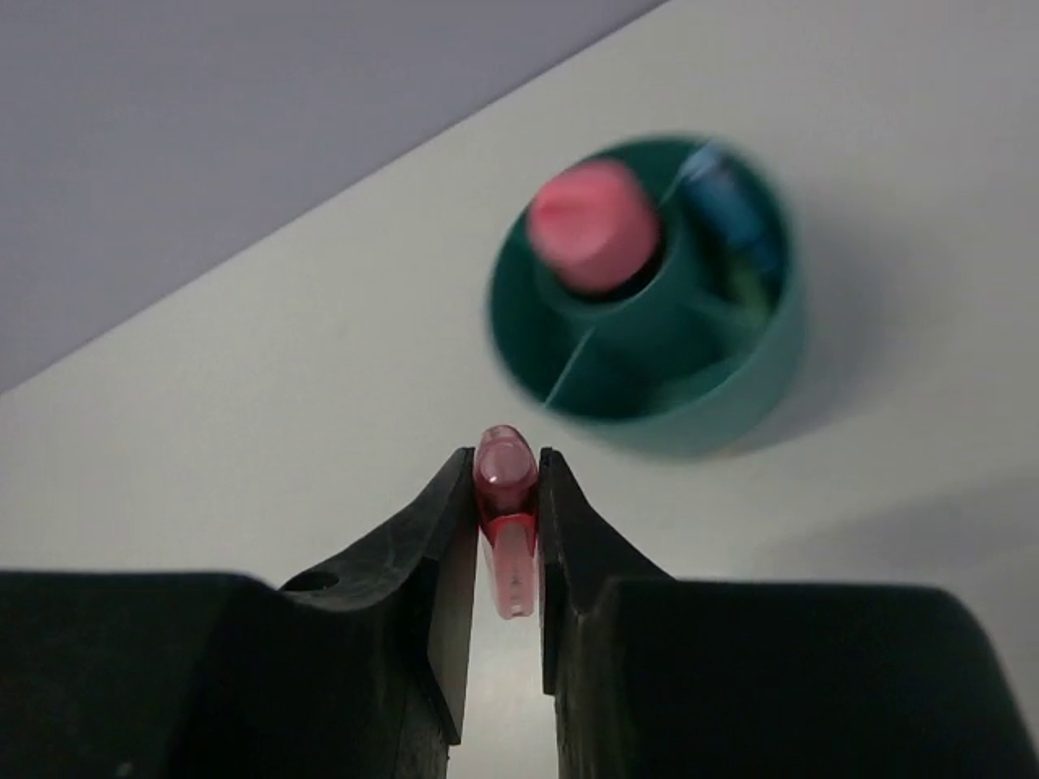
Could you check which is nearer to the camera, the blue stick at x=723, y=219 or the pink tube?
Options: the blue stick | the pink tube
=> the pink tube
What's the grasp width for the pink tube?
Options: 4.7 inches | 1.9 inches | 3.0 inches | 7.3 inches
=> 1.9 inches
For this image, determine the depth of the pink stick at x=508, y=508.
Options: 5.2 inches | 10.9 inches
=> 5.2 inches
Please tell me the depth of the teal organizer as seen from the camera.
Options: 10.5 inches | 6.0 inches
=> 10.5 inches
